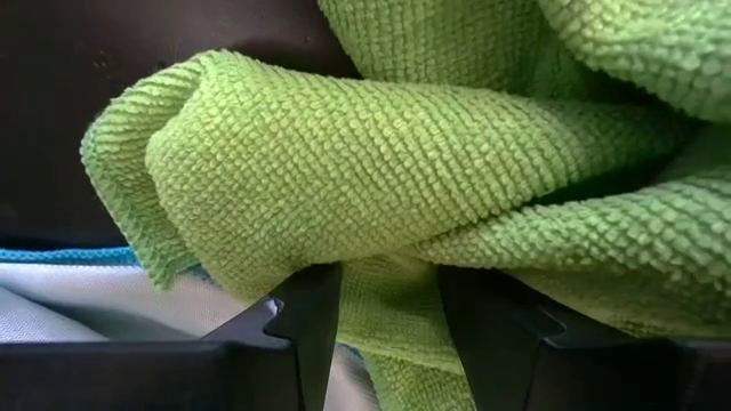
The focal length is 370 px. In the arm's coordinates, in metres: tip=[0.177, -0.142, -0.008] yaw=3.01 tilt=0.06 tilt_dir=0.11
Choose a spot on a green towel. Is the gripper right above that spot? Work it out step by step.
Green towel: pixel (388, 274)
Spot straight below the gripper: (399, 266)
Error right in the image ~ -0.003 m
Error up in the image ~ 0.005 m, after correcting for the viewing angle (in raw pixels, the point is below the landing spot)
Image right, in the arm's axes = (cos(yaw), sin(yaw)) = (cos(3.01), sin(3.01)) = (-0.991, 0.131)
Image up, in the arm's axes = (-sin(yaw), cos(yaw)) = (-0.131, -0.991)
Move = error right * image right + error up * image up = -0.003 * (-0.991, 0.131) + 0.005 * (-0.131, -0.991) = (0.002, -0.005) m
New position = tip + move = (0.177, -0.142) + (0.002, -0.005) = (0.179, -0.147) m
Distance to move = sqrt(0.002**2 + (-0.005)**2) = 0.005 m
Lined up (within 0.02 m)? 0.005 < 0.02, so yes
